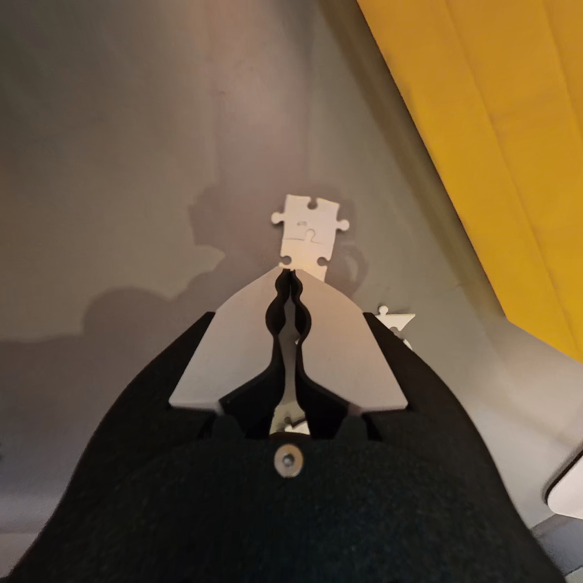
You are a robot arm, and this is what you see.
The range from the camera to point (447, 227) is 14.9 cm.
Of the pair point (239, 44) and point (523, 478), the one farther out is point (523, 478).
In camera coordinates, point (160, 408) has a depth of 6.2 cm.
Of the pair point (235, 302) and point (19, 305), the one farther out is point (19, 305).
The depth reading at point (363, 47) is 11.9 cm.
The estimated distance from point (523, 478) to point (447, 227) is 25.3 cm.
